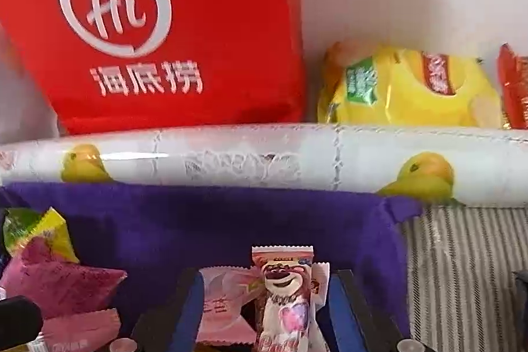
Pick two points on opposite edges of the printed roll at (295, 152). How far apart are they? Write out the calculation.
Physical size ~ 4.2 cm
Opposite edges: (294, 188), (296, 124)
Size in the image = sqrt((296 - 294)**2 + (188 - 124)**2) = 64 px
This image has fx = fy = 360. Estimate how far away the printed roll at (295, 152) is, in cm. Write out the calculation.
Depth = focal length * physical size / size in the image = 360 * 4.2 / 64 = 23.6 cm
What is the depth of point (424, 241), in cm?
25.0
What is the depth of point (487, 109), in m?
0.27
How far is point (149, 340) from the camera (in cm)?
7.9
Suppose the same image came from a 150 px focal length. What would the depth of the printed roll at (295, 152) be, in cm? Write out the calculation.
Depth = focal length * physical size / size in the image = 150 * 4.2 / 64 = 9.8 cm
